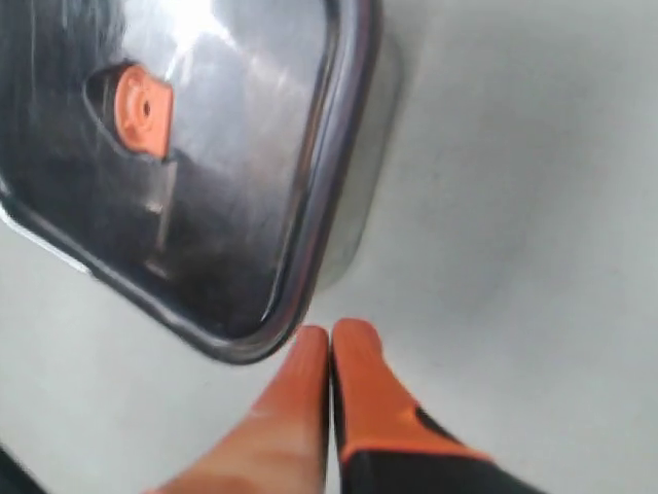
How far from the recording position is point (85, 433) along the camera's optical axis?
1.236 feet

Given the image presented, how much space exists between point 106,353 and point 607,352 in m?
0.305

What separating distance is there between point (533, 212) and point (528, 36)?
0.065 metres

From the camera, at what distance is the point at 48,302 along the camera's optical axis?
15.03 inches

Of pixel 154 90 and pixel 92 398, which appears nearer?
pixel 154 90

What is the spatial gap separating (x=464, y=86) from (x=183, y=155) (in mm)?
114

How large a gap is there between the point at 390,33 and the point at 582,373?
15.6 cm

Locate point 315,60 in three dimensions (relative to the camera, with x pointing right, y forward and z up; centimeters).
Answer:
(-0.6, 16.2, 5.7)

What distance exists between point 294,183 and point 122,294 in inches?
4.60

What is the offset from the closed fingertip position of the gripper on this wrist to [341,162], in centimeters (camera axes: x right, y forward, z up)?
(0.1, 4.7, 5.9)

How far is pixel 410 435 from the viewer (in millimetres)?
74

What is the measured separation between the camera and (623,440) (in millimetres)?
201

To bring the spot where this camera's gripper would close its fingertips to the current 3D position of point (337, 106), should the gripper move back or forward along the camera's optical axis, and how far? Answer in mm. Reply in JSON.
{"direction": "forward", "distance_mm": 40}

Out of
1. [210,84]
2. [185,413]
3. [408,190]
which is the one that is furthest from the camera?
[185,413]

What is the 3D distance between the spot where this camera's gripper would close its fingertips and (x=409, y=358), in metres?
0.123

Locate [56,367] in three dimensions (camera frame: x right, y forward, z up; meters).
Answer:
(-0.209, 0.387, -0.094)

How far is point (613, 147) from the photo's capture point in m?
0.182

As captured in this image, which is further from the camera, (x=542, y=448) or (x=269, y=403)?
(x=542, y=448)

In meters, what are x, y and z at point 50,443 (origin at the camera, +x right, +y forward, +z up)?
(-0.221, 0.402, -0.156)

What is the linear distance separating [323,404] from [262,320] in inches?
4.26

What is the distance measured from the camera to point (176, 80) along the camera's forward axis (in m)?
0.194

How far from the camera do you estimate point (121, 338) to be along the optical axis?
343 millimetres

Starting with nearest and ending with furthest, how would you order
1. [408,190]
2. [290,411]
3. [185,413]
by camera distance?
[290,411] → [408,190] → [185,413]

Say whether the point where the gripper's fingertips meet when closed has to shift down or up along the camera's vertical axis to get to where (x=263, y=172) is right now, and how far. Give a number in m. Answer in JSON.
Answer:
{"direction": "up", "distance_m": 0.058}

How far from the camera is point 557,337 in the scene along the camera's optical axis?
0.203m

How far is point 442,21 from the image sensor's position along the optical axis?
7.98 inches
